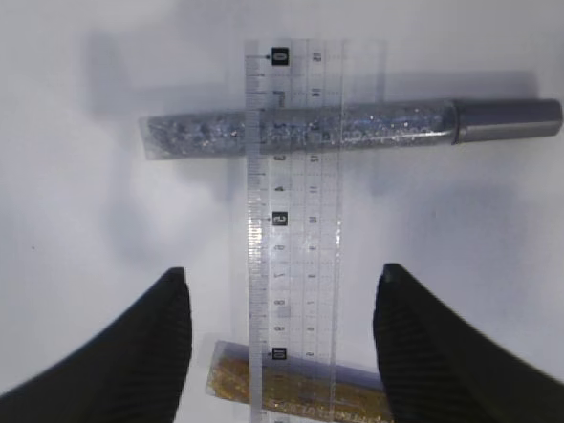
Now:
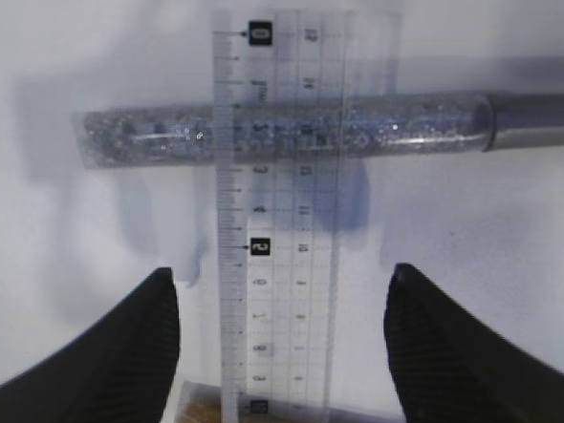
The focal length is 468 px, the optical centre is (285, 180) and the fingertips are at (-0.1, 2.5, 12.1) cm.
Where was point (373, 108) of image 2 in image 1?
[365, 111]
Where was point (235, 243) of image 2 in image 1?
[260, 215]
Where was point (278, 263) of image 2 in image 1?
[293, 232]
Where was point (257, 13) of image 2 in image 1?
[277, 42]
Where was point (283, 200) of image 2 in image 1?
[297, 182]
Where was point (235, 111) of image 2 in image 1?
[261, 114]
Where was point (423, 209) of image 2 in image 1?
[408, 190]
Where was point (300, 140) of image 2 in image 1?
[310, 136]
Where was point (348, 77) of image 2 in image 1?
[345, 88]
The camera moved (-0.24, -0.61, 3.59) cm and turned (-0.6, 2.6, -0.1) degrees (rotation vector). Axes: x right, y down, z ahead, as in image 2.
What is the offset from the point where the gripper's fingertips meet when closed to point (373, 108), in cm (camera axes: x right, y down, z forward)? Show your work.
Same point in image 1: (365, 111)
Lens distortion: small
Without the rotation = (365, 111) rotated by (0.6, -2.6, 0.1) degrees = (344, 107)
Shift in x = 344 - 373 = -29 px
Pixels from centre = 344 - 285 = 59 px
Depth = (focal length * move right - pixels from centre * move ahead) / shift = (468 * (-0.24) - 59 * 3.59) / (-29) = (-112.32 - 211.81) / (-29) = -324.13 / (-29) = 11.2 cm
Right of the camera = (x - centre x) * depth / focal length = (373 - 285) * 11.2 / 468 = 2.1 cm
Down from the camera = (y - centre y) * depth / focal length = (108 - 180) * 11.2 / 468 = -1.7 cm
Offset = (right, down, depth) - fingertips = (2.1, -1.7, 11.2) - (-0.1, 2.5, 12.1) = (2.2, -4.2, -0.9) cm
Between the fingers? no
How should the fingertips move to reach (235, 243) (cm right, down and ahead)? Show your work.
Same point in image 1: (260, 215)
Lens distortion: small
Without the rotation = (260, 215) rotated by (0.6, -2.6, 0.1) degrees = (239, 210)
Shift in y = 210 - 243 = -33 px
Pixels from centre = 210 - 180 = 30 px
Depth = (focal length * move down - pixels from centre * move ahead) / shift = (468 * (-0.61) - 30 * 3.59) / (-33) = (-285.48 - 107.7) / (-33) = -393.18 / (-33) = 11.9 cm
Right of the camera = (x - centre x) * depth / focal length = (235 - 285) * 11.9 / 468 = -1.3 cm
Down from the camera = (y - centre y) * depth / focal length = (243 - 180) * 11.9 / 468 = 1.6 cm
Offset = (right, down, depth) - fingertips = (-1.3, 1.6, 11.9) - (-0.1, 2.5, 12.1) = (-1.2, -0.9, -0.2) cm
Between the fingers? yes
